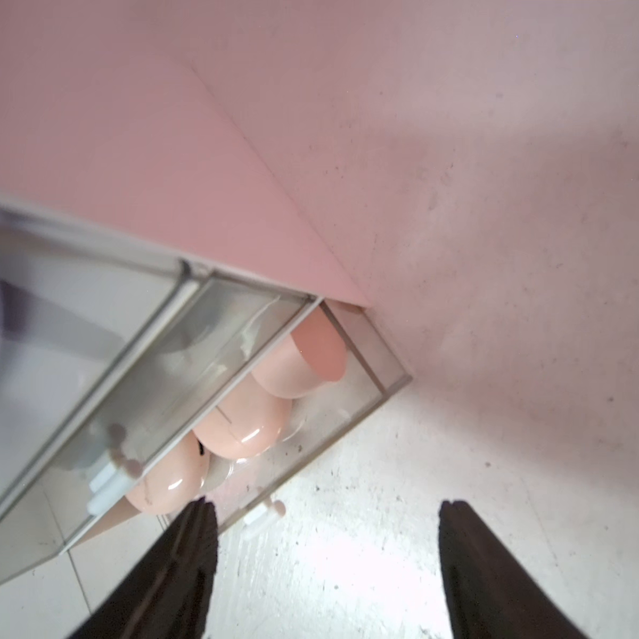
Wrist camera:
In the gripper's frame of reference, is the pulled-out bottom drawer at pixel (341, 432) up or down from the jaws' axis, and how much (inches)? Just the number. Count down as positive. 0.8
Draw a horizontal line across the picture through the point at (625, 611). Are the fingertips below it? no
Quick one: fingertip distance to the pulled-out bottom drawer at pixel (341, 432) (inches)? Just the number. 2.3
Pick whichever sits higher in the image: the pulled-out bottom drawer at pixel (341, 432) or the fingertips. the pulled-out bottom drawer at pixel (341, 432)
